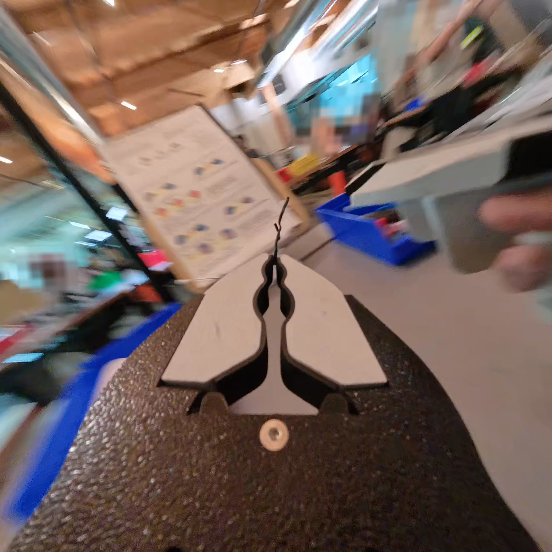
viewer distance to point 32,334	5.4 feet
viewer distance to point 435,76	8.7 feet
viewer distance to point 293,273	0.4 feet
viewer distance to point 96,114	13.9 feet
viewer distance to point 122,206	5.9 feet
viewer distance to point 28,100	9.6 feet
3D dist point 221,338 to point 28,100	15.7 feet
